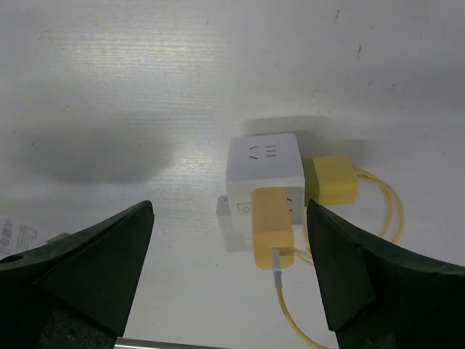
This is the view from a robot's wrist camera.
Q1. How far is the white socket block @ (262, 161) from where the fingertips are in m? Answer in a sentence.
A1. Measured at the fingertips, my distance to the white socket block @ (262, 161) is 0.083 meters.

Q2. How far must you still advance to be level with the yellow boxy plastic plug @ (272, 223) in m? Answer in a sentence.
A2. The yellow boxy plastic plug @ (272, 223) lies ahead of the gripper tips, along the gripper axis, by 0.012 meters.

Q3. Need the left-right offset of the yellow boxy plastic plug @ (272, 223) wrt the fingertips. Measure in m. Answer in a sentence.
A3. Compared with the fingertips, the yellow boxy plastic plug @ (272, 223) sits off to the side by 0.027 meters right.

